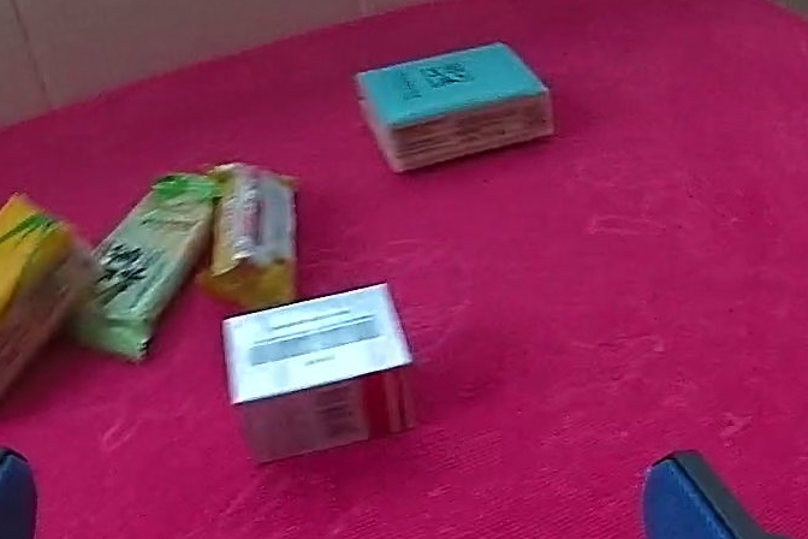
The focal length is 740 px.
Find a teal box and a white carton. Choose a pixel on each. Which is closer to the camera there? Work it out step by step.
Teal box: pixel (458, 107), depth ≈ 30.1 cm
White carton: pixel (320, 372), depth ≈ 20.0 cm
Compare the depths: 20.0 < 30.1
Closer to the camera: white carton
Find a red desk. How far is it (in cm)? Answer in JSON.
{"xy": [771, 372], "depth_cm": 20.8}
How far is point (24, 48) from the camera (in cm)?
39.3
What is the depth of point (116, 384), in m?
0.248
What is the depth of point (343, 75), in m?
0.392
